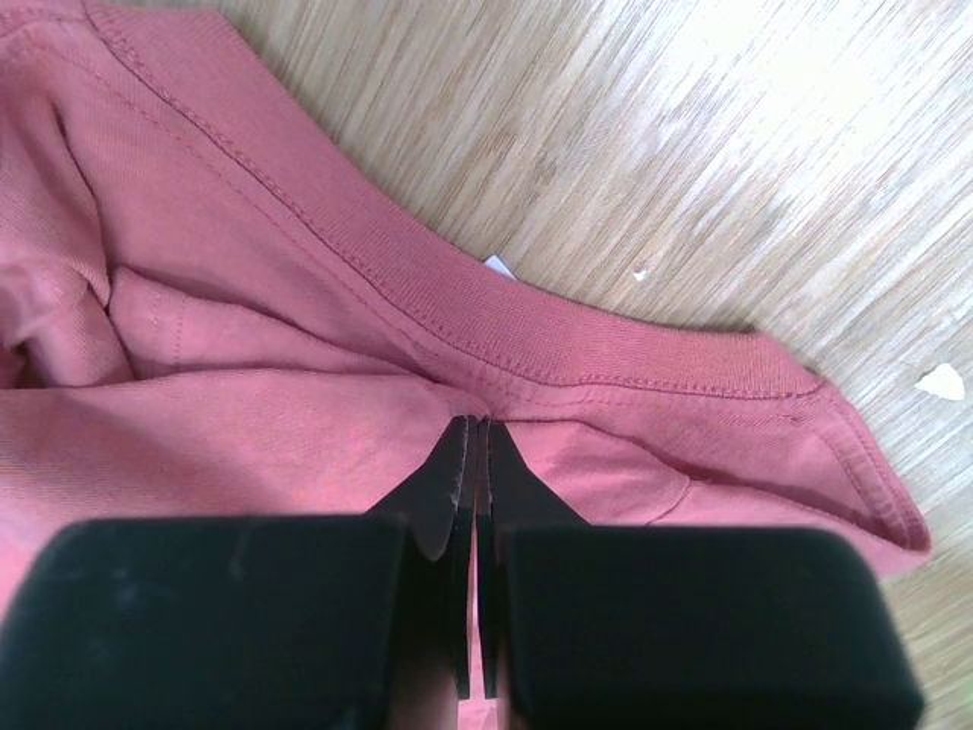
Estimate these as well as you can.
Q1. Would pulling the cloth located at column 237, row 335 to the left bring it closer to the centre of the photo?
A1. no

Q2. Compared with the spot now at the image centre, does the small white scrap located at column 944, row 384 slip out of the picture earlier or later when the camera turns left?
A2. earlier

